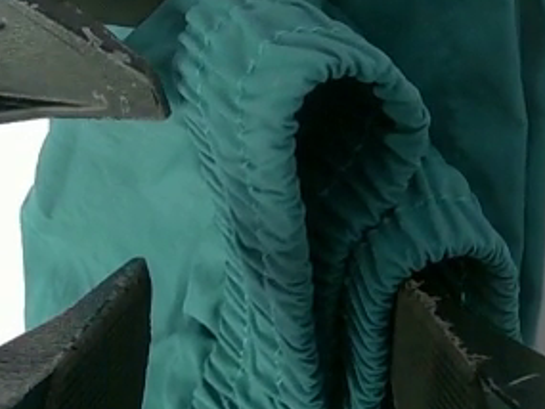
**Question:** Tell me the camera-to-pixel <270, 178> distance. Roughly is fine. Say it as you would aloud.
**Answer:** Thirteen centimetres.

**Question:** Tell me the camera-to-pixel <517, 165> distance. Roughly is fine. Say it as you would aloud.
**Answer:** Seventeen centimetres.

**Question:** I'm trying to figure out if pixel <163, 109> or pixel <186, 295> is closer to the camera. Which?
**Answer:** Pixel <163, 109>.

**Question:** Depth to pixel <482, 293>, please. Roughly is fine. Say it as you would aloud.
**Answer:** Fifteen centimetres.

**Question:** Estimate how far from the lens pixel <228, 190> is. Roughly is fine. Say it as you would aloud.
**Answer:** Fourteen centimetres.

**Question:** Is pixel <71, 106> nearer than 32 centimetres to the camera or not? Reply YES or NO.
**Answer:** YES.

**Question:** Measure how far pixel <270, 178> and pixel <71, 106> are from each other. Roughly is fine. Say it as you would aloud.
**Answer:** Five centimetres.

